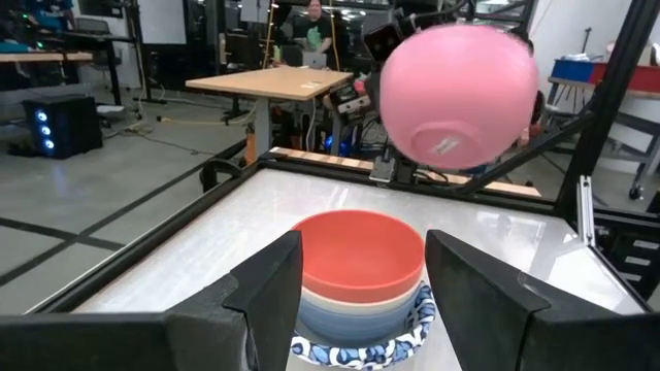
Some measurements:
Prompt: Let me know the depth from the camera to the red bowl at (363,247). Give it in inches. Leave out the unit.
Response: 16.2

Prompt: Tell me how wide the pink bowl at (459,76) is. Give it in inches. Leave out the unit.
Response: 5.2

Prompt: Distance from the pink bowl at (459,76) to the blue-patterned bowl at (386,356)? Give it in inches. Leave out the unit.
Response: 9.9

